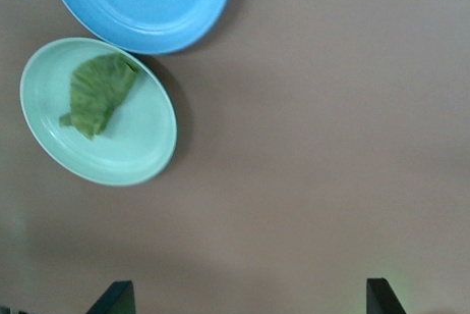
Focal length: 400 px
Estimate depth: the mint plate near (149,151). (Unit: cm) Answer in a sentence.
Answer:
That's 51.0 cm.
Does the lettuce near (98,94) lie closer than 27 cm to the tips of the claw?
Answer:
No
So is the mint plate near (149,151) left of the fingers, or right of them? Tell me briefly.
Answer:
left
